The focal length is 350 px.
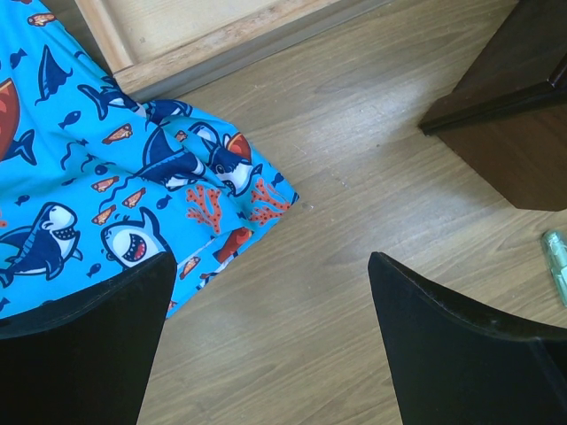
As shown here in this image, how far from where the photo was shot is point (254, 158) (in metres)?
0.295

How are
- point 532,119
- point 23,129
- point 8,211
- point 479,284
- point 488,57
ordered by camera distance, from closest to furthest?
point 532,119
point 23,129
point 8,211
point 488,57
point 479,284

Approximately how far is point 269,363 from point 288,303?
60 mm

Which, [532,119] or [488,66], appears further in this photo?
[488,66]

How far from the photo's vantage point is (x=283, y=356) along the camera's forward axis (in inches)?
12.79

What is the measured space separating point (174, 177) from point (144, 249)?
7.0 cm

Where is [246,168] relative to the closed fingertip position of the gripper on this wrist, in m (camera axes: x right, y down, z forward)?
(-0.027, -0.060, 0.149)

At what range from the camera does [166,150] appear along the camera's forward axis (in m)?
0.259

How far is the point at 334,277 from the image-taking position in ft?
1.071

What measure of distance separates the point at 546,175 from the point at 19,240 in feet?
1.392

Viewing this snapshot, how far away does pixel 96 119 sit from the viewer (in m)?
0.241

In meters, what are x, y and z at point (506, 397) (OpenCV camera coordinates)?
(0.039, 0.032, 0.060)

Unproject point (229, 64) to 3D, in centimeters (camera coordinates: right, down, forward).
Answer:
(-4.6, -12.5, 28.2)

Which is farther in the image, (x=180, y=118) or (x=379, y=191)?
(x=379, y=191)

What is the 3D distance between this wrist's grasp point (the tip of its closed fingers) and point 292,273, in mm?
176

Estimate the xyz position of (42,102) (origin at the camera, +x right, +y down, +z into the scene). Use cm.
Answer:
(-16.9, -8.0, 23.9)

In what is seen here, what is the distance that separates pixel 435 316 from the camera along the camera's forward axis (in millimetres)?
86

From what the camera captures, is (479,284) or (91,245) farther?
(479,284)

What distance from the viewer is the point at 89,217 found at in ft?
0.963

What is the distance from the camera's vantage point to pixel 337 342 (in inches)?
13.01

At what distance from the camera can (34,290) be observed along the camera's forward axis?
0.289 m

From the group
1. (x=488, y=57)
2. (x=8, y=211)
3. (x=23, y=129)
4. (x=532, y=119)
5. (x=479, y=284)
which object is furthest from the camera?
(x=479, y=284)

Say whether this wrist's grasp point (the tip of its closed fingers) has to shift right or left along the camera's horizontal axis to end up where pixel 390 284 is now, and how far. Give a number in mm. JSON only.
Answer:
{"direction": "right", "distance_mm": 43}

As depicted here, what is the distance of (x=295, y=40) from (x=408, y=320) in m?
0.269

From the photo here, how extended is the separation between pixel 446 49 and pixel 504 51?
57 mm

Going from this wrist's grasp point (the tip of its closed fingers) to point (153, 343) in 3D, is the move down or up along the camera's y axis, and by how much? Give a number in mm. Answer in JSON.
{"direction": "down", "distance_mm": 29}

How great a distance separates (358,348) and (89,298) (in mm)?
289
